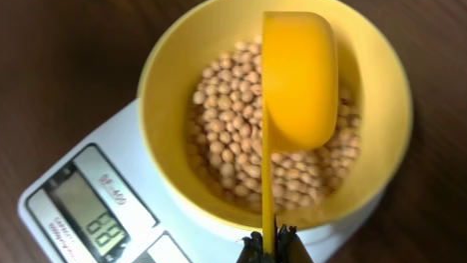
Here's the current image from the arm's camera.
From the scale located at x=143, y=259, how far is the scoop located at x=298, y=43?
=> 14.1 cm.
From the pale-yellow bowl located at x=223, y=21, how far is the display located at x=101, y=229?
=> 13.5 cm.
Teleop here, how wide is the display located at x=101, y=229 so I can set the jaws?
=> 1.8 cm.
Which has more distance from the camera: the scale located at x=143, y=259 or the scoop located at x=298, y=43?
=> The scale.
